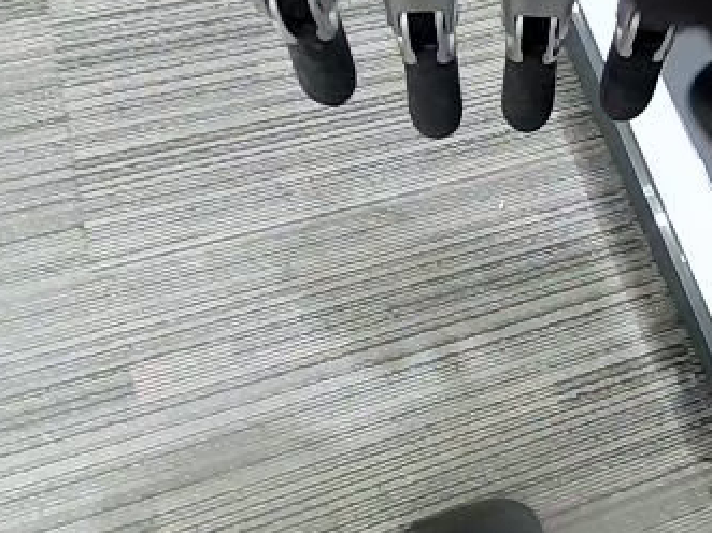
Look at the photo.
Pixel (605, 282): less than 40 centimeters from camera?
No.
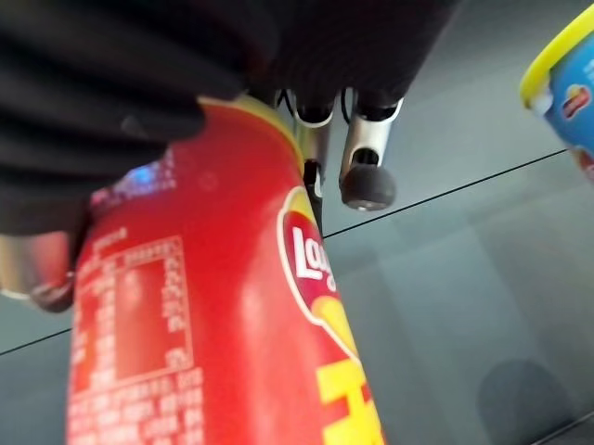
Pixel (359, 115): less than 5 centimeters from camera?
No.
